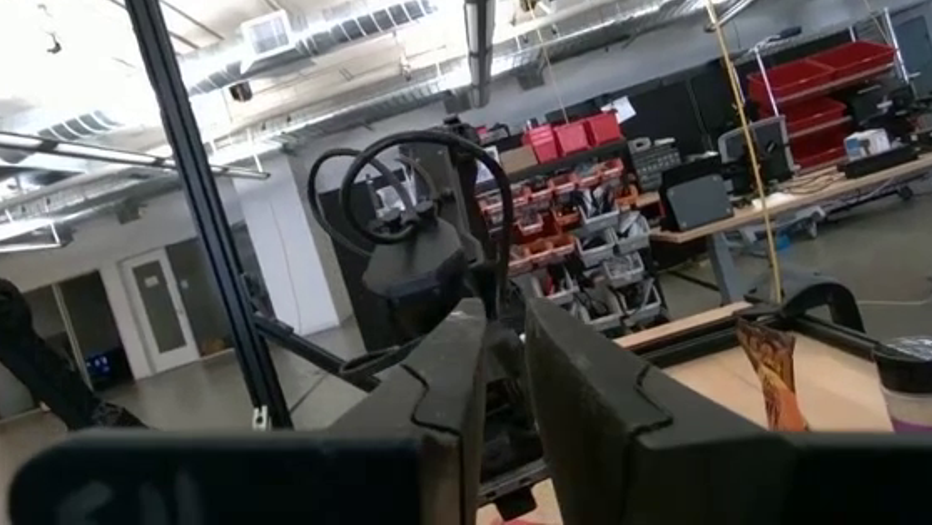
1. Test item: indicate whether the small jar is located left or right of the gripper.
right
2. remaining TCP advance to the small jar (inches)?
7.2 in
